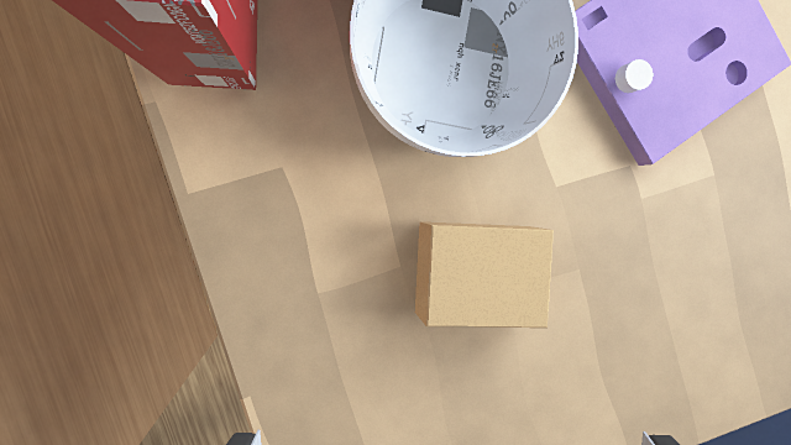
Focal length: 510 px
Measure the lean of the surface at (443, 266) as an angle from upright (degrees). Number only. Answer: 90
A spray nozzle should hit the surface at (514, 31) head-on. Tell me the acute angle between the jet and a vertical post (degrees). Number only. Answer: 63
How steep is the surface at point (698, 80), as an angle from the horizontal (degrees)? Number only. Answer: 0
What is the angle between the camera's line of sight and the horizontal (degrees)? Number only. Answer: 81
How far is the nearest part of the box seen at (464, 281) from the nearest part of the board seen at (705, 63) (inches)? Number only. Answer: 3
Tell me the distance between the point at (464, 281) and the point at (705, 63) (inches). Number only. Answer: 7
